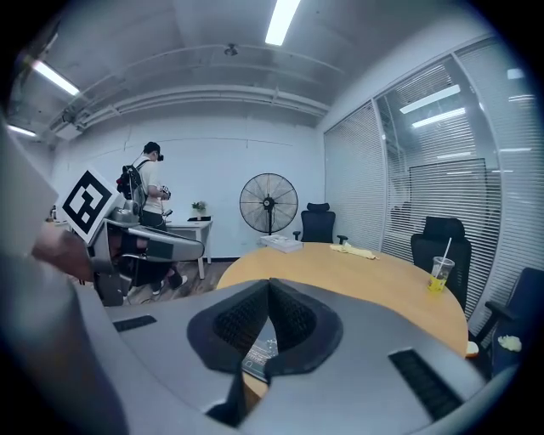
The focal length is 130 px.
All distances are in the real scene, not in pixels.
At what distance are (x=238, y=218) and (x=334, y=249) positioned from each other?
162.6cm

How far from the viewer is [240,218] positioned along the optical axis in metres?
2.099

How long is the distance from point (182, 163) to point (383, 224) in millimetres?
2905

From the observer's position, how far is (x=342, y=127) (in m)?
1.566

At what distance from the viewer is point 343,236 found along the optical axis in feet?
4.613

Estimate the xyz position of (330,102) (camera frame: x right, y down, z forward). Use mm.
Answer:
(1048, -1983, 1712)

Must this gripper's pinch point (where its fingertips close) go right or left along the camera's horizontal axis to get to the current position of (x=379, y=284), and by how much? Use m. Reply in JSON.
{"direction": "right", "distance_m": 0.433}

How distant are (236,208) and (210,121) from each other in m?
1.645

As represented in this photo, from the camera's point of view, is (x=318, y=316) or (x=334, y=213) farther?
(x=334, y=213)

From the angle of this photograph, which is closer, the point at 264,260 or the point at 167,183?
the point at 264,260

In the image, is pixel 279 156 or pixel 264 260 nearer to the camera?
pixel 264 260

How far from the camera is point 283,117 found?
6.986ft

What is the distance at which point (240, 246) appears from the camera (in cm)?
214.1

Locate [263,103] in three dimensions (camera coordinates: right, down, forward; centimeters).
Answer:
(-12.8, -182.9, 171.4)

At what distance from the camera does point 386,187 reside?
3.410ft

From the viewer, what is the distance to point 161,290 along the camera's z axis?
1.108 m

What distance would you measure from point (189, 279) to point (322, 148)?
2.998 metres

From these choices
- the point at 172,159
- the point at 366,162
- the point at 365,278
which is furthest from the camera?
the point at 172,159

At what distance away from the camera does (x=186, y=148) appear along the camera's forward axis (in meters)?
1.796

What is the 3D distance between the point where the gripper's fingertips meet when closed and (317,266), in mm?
555

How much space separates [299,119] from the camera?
2.201 metres

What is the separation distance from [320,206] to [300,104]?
1789 millimetres

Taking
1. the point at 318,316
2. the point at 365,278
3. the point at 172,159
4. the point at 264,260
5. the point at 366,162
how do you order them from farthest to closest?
the point at 172,159 > the point at 366,162 > the point at 264,260 > the point at 365,278 > the point at 318,316

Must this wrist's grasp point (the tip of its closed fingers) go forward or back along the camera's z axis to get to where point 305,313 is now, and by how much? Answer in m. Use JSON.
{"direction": "back", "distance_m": 0.040}

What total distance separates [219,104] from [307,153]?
188.3 centimetres

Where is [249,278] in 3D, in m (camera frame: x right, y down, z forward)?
(-0.083, 0.247, 0.461)

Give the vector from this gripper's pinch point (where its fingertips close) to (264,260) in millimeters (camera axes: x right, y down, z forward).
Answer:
(-24, 182, 524)
